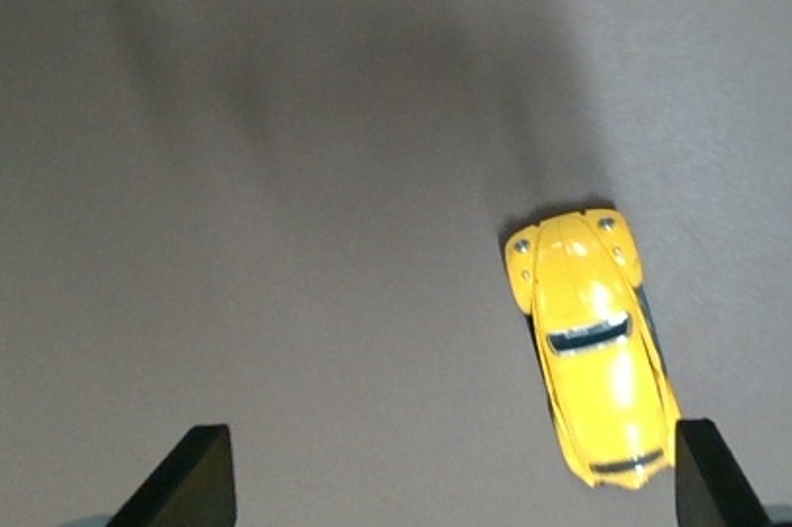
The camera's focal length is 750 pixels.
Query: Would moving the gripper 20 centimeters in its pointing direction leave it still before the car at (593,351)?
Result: no
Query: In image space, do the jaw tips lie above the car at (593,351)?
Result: no
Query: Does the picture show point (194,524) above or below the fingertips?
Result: below
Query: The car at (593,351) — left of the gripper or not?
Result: no
